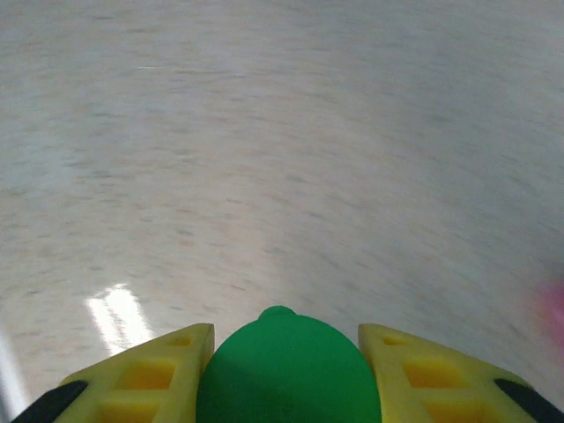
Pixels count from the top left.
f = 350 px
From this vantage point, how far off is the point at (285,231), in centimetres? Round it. 21cm
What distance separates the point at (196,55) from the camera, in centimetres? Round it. 24cm
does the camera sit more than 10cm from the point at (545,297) yes
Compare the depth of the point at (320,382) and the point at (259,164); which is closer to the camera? the point at (320,382)
